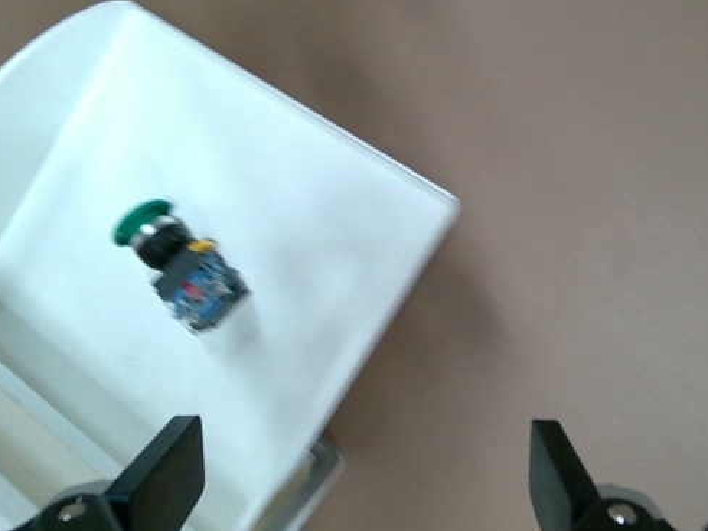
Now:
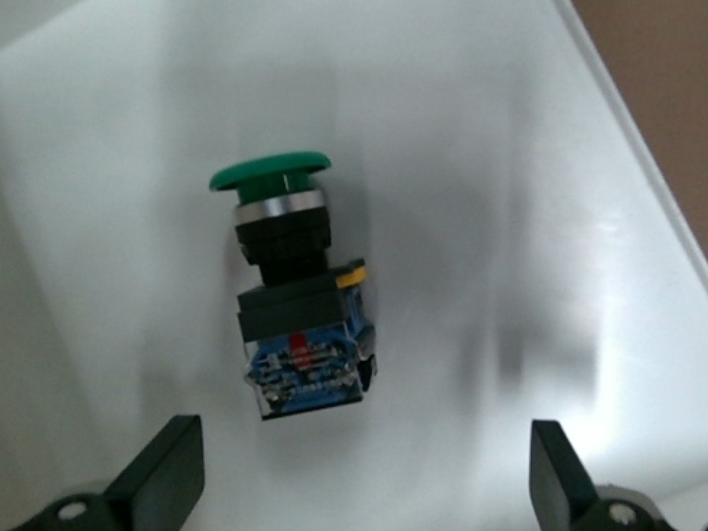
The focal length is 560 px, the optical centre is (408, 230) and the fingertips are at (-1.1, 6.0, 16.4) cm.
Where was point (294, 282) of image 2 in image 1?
[172, 260]
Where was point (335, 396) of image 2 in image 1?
[219, 303]
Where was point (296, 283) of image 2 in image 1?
[173, 260]
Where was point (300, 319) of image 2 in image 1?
[183, 275]
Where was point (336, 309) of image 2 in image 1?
[197, 261]
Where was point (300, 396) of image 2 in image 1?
[204, 312]
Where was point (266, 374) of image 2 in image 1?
[182, 311]
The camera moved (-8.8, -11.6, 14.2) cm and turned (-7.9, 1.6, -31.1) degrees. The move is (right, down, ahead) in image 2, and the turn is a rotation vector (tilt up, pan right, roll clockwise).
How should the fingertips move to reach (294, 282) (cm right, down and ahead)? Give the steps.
In image 1: (172, 260)
Lens distortion: small
Corrected for the turn = (172, 260) rotated by (7.9, -1.6, 31.1) degrees = (190, 52)
Disparity in y = 52 - 282 = -230 px
Pixels from centre = 52 - 230 = -178 px
Depth = (focal length * move down - pixels from centre * move ahead) / disparity = (560 * (-11.6) - (-178) * 14.2) / (-230) = (-6496 - (-2527.6)) / (-230) = -3968.4 / (-230) = 17.3 cm
Right of the camera = (x - centre x) * depth / focal length = (294 - 408) * 17.3 / 560 = -3.5 cm
Down from the camera = (y - centre y) * depth / focal length = (282 - 230) * 17.3 / 560 = 1.6 cm
From the fingertips = (right, down, depth) - fingertips = (-3.5, 1.6, 17.3) - (-1.1, 6.0, 16.4) = (-2.4, -4.4, 0.9) cm
Between the fingers? no
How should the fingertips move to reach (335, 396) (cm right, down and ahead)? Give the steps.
In image 1: (219, 303)
Lens distortion: small
Corrected for the turn = (219, 303) rotated by (7.9, -1.6, 31.1) degrees = (211, 116)
Disparity in y = 116 - 396 = -280 px
Pixels from centre = 116 - 230 = -114 px
Depth = (focal length * move down - pixels from centre * move ahead) / disparity = (560 * (-11.6) - (-114) * 14.2) / (-280) = (-6496 - (-1618.8)) / (-280) = -4877.2 / (-280) = 17.4 cm
Right of the camera = (x - centre x) * depth / focal length = (335 - 408) * 17.4 / 560 = -2.3 cm
Down from the camera = (y - centre y) * depth / focal length = (396 - 230) * 17.4 / 560 = 5.2 cm
From the fingertips = (right, down, depth) - fingertips = (-2.3, 5.2, 17.4) - (-1.1, 6.0, 16.4) = (-1.2, -0.8, 1.0) cm
Between the fingers? maybe
